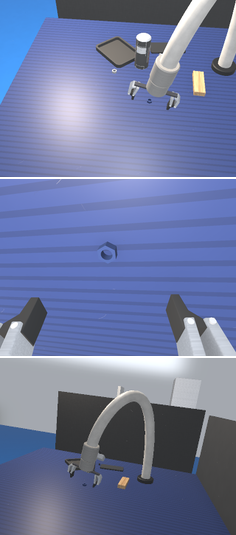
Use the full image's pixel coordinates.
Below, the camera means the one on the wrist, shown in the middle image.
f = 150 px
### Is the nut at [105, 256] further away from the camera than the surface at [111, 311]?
No.

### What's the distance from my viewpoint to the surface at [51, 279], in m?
0.174

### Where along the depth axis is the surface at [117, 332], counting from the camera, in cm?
21.7

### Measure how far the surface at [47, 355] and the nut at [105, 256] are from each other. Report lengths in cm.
29.1

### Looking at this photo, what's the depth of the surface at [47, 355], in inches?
12.1

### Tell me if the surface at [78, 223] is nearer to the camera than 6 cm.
No.

